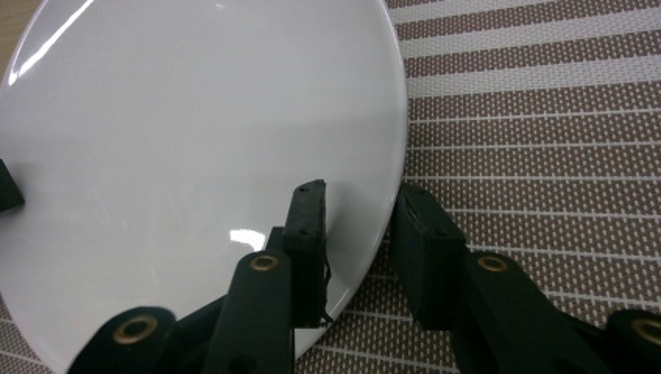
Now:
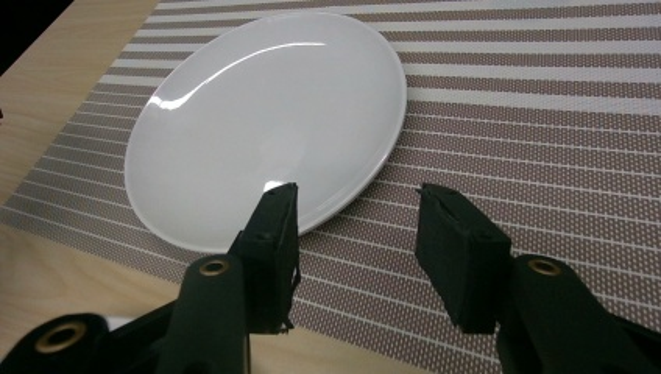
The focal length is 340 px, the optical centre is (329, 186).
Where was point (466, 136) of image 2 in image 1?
[523, 145]
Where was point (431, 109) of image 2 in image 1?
[454, 109]
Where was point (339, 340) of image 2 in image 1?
out of view
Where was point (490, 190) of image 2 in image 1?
[590, 239]
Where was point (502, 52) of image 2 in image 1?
[544, 0]
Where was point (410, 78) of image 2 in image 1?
[411, 64]
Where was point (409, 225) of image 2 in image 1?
hidden
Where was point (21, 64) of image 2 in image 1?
out of view
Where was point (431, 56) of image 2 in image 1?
[434, 26]
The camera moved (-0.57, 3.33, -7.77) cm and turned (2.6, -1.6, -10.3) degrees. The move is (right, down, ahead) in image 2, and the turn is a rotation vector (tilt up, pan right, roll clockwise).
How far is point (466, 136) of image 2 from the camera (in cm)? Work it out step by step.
In image 1: (523, 145)
Lens distortion: small
Corrected for the turn = (523, 145) rotated by (-2.6, 1.6, 10.3) degrees = (538, 197)
Disparity in x = 538 - 466 = 72 px
Pixels from centre = 538 - 329 = 209 px
Depth = (focal length × move right - pixels from centre × move ahead) / disparity = (340 × (-0.57) - 209 × (-7.77)) / 72 = (-193.8 - (-1623.93)) / 72 = 1430.13 / 72 = 19.9 cm
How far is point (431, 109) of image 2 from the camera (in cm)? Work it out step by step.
In image 1: (454, 109)
Lens distortion: small
Corrected for the turn = (454, 109) rotated by (-2.6, 1.6, 10.3) degrees = (474, 149)
Disparity in x = 474 - 431 = 43 px
Pixels from centre = 474 - 329 = 145 px
Depth = (focal length × move right - pixels from centre × move ahead) / disparity = (340 × (-0.57) - 145 × (-7.77)) / 43 = (-193.8 - (-1126.65)) / 43 = 932.85 / 43 = 21.7 cm
